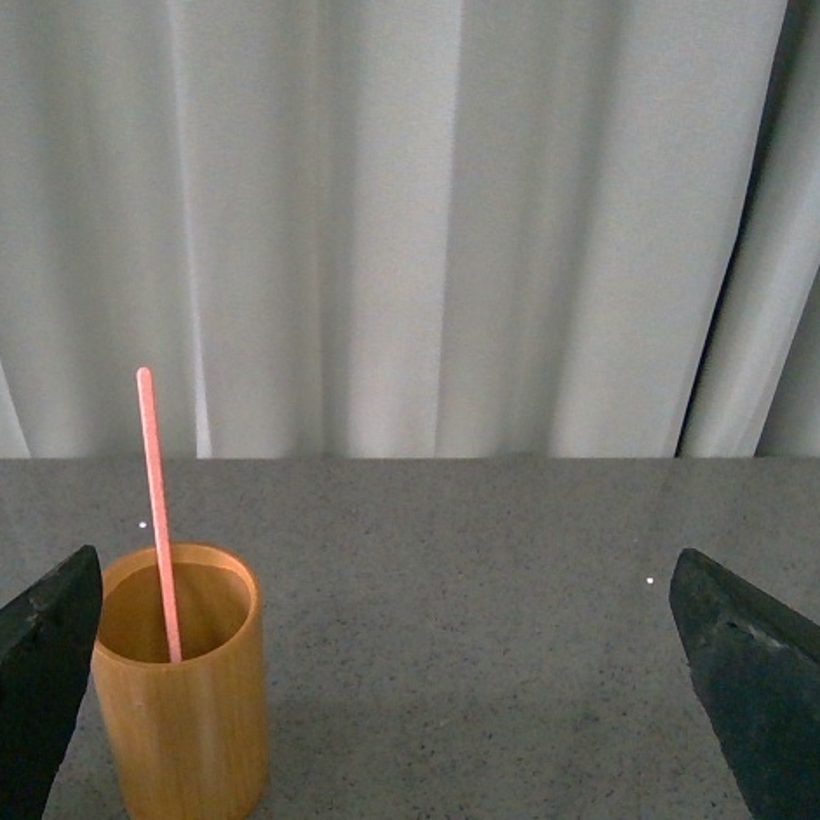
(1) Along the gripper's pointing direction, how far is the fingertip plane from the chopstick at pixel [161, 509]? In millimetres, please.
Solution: I'd say 195mm.
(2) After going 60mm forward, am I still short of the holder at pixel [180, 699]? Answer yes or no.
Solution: yes
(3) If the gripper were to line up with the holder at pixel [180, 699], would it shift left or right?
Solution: left
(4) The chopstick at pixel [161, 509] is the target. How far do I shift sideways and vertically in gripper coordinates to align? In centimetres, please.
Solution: Go 8.5cm left and 14.3cm down.
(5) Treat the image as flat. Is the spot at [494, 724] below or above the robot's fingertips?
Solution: The spot at [494, 724] appears below the robot's fingertips in the image.
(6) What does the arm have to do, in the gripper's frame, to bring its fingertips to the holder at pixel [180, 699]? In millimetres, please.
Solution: It's 66mm left, 183mm down and 117mm forward.
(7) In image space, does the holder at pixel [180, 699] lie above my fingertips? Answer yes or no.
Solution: No.
